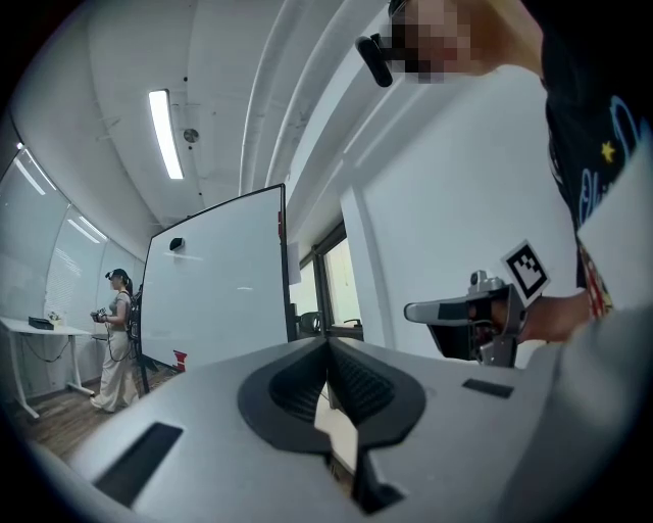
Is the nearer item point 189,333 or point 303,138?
point 189,333

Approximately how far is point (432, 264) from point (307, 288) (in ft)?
5.141

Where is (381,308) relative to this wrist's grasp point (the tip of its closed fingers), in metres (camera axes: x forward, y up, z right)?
(0.400, -0.115, 0.185)

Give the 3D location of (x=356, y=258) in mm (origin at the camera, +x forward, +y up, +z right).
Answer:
(623, 8, 125)

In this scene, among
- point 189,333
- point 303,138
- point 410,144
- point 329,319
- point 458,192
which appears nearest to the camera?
point 458,192

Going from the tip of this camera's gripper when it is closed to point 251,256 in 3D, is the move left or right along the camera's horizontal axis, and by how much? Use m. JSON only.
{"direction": "left", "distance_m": 0.327}

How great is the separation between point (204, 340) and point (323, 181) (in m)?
1.083

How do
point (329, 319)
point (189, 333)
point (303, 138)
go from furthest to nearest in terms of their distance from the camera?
1. point (329, 319)
2. point (303, 138)
3. point (189, 333)

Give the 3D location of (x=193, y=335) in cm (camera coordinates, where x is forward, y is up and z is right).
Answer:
(56.8, -36.3, -64.6)

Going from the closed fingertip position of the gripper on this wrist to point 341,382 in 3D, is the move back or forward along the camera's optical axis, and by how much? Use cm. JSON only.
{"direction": "back", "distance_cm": 2.4}

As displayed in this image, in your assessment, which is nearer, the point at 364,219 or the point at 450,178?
the point at 450,178

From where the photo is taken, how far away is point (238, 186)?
7.940ft

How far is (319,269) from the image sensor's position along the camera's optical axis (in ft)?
5.154

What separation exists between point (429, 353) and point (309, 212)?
41.91 inches

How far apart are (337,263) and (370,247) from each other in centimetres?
79.4

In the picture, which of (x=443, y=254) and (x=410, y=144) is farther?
(x=410, y=144)

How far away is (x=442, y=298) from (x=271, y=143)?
1.136 meters

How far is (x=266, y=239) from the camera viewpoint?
63.1cm

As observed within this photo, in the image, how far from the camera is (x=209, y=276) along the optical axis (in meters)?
0.634

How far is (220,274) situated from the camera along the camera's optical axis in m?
0.626

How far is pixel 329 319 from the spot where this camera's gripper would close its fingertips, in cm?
140.5

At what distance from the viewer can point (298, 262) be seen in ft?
1.979

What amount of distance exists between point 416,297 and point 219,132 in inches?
107.82

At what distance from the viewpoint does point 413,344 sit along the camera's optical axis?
1.388 ft

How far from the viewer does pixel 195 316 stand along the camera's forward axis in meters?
0.592

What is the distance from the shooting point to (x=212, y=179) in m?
2.141

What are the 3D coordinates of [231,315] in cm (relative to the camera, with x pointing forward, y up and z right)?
(56.7, -22.7, -39.8)
